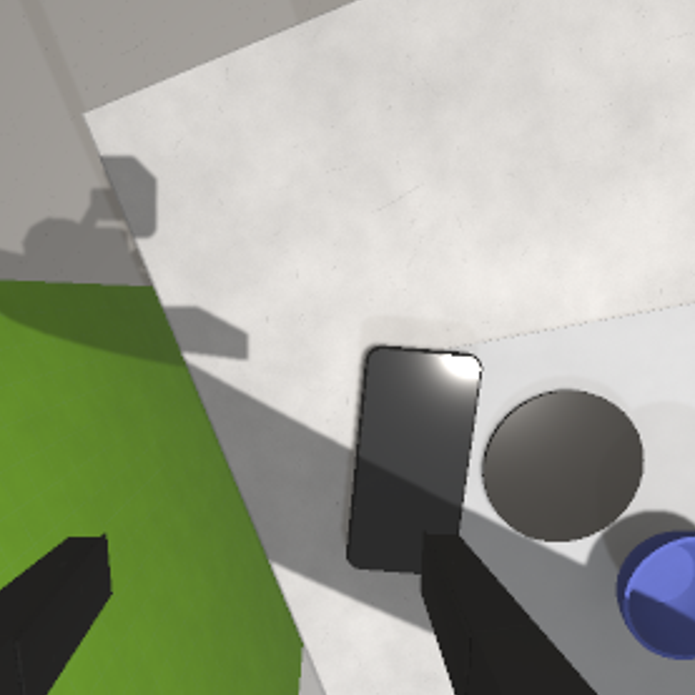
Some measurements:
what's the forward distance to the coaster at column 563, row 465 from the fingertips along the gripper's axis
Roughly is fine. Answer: 205 mm
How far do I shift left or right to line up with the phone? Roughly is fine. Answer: right 67 mm
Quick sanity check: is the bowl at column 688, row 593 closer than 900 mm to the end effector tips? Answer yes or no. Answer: yes
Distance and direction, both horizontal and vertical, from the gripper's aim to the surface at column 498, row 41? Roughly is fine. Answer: right 110 mm and up 182 mm
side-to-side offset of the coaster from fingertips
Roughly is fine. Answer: right 164 mm
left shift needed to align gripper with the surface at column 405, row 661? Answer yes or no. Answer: no
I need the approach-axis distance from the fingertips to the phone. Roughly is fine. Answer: 204 mm
